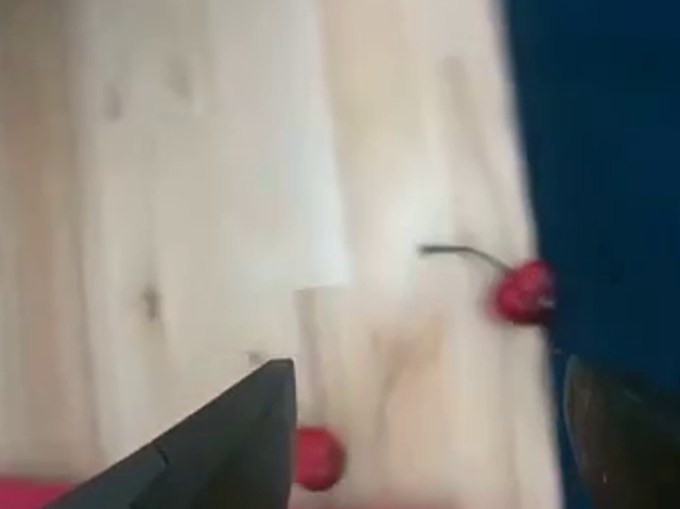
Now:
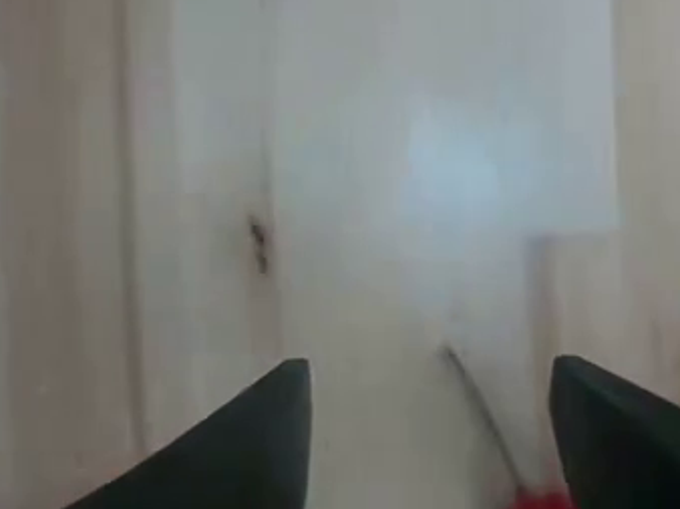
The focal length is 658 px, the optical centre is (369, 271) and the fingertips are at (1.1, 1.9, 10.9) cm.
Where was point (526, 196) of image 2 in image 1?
[295, 268]
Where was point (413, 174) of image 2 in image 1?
[233, 260]
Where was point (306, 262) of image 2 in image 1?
[179, 311]
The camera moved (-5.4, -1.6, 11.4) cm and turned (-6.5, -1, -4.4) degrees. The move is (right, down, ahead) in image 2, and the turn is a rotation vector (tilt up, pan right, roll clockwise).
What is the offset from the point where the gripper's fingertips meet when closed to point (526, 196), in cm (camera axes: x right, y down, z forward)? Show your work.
Same point in image 1: (295, 268)
Lens distortion: small
With the camera's turn undone = (295, 268) rotated by (6.5, 1, 4.4) degrees = (309, 188)
Shift in x = 309 − 526 = -217 px
Pixels from centre = 309 − 369 = -60 px
Depth = (focal length × move right − pixels from centre × move ahead) ÷ shift = (658 × (-5.4) − (-60) × 11.4) ÷ (-217) = (-3553.2 − (-684)) ÷ (-217) = -2869.2 ÷ (-217) = 13.2 cm
Right of the camera = (x − centre x) × depth ÷ focal length = (526 − 369) × 13.2 ÷ 658 = 3.1 cm
Down from the camera = (y − centre y) × depth ÷ focal length = (196 − 271) × 13.2 ÷ 658 = -1.5 cm
Offset = (right, down, depth) − fingertips = (3.1, -1.5, 13.2) − (1.1, 1.9, 10.9) = (2.0, -3.4, 2.3) cm
If I closed now, would that point be between the fingertips? no
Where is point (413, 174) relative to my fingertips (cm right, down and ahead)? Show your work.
Same point in image 1: (233, 260)
Lens distortion: small
With the camera's turn undone = (233, 260) rotated by (6.5, 1, 4.4) degrees = (248, 175)
Shift in x = 248 − 413 = -165 px
Pixels from centre = 248 − 369 = -121 px
Depth = (focal length × move right − pixels from centre × move ahead) ÷ shift = (658 × (-5.4) − (-121) × 11.4) ÷ (-165) = (-3553.2 − (-1379.4)) ÷ (-165) = -2173.8 ÷ (-165) = 13.2 cm
Right of the camera = (x − centre x) × depth ÷ focal length = (413 − 369) × 13.2 ÷ 658 = 0.9 cm
Down from the camera = (y − centre y) × depth ÷ focal length = (174 − 271) × 13.2 ÷ 658 = -1.9 cm
Offset = (right, down, depth) − fingertips = (0.9, -1.9, 13.2) − (1.1, 1.9, 10.9) = (-0.2, -3.8, 2.3) cm
If I closed now, would that point be between the fingertips? no
